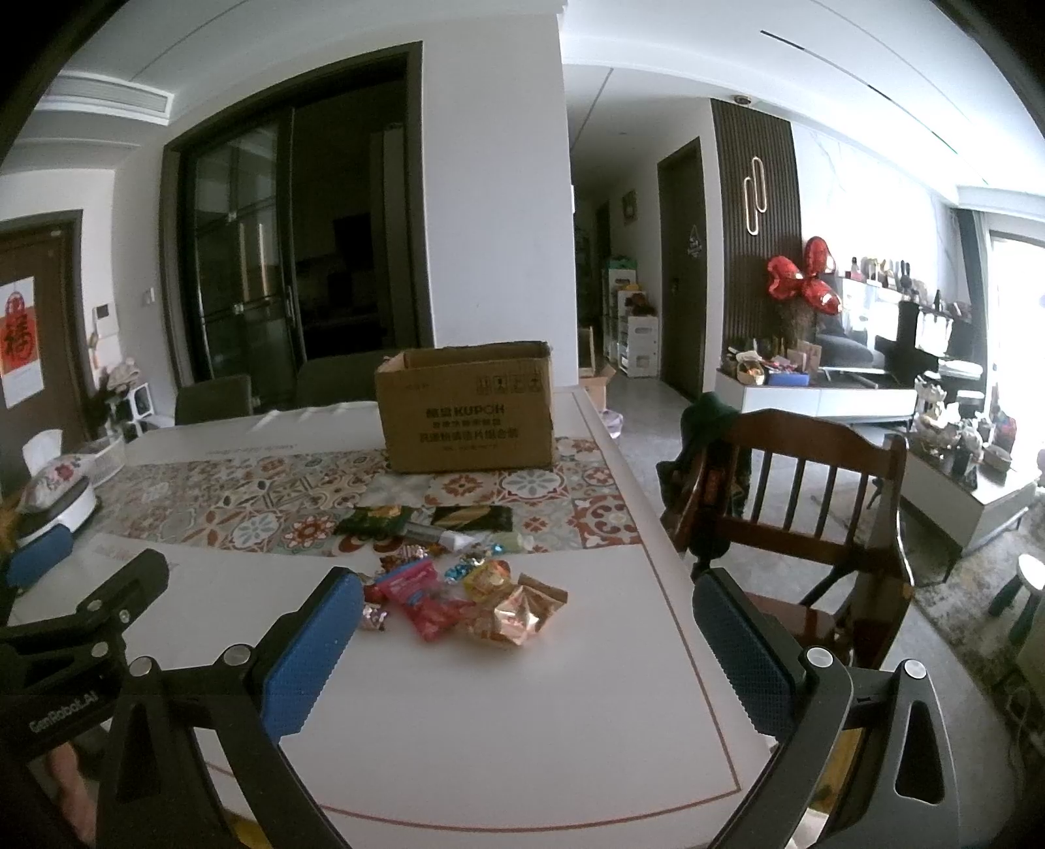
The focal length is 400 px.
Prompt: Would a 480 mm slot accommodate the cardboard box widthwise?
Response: Yes

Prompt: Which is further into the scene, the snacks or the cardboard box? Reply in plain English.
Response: I'd go with the cardboard box.

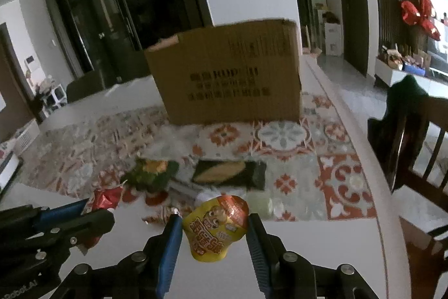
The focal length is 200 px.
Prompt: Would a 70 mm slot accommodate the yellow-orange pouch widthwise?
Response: Yes

